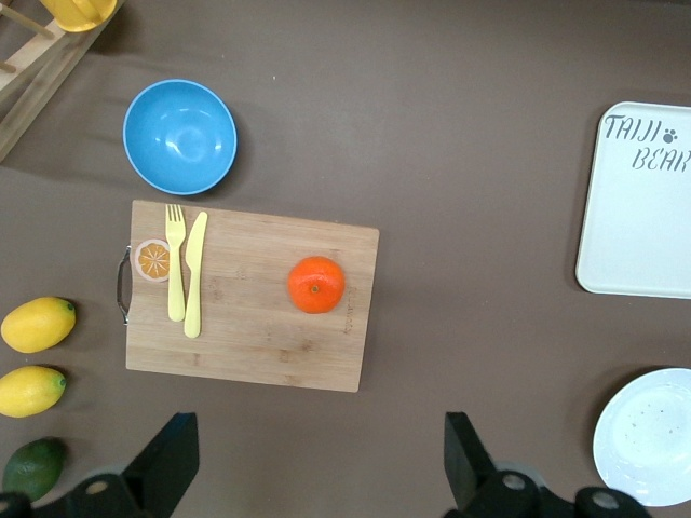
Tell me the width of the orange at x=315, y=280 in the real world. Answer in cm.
approximately 7.2 cm
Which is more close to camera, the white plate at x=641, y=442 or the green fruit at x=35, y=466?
the green fruit
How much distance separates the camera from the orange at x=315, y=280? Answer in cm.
approximately 51.7 cm
